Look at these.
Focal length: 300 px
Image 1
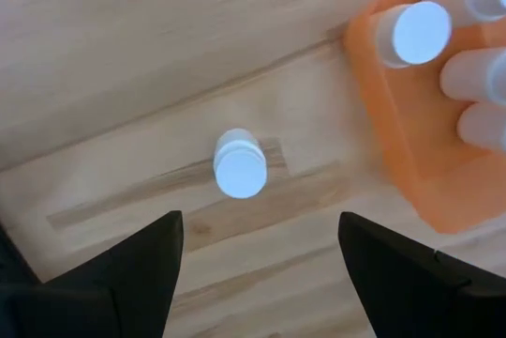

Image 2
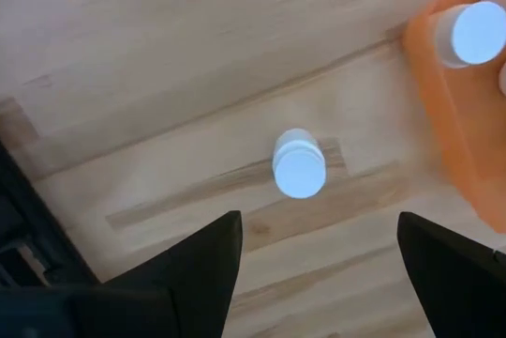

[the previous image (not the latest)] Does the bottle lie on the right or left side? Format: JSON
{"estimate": "right"}

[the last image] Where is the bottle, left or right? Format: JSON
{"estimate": "right"}

